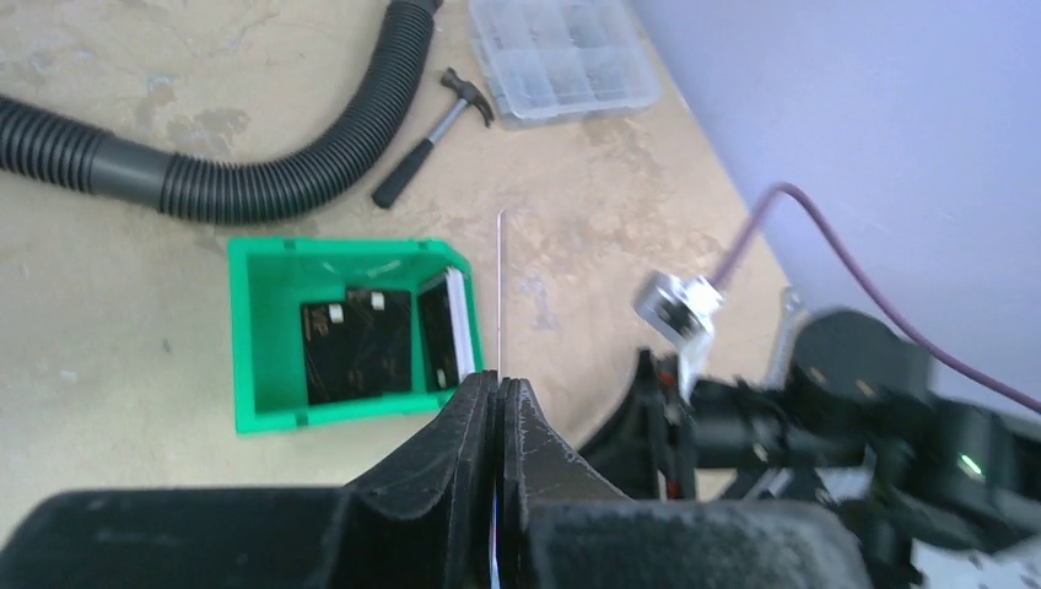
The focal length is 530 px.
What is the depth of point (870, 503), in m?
0.31
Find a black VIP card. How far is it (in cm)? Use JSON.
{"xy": [356, 328], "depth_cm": 41.6}
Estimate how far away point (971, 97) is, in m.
0.51
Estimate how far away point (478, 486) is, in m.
0.09
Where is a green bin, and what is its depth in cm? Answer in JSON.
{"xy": [291, 273], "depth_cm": 36.7}
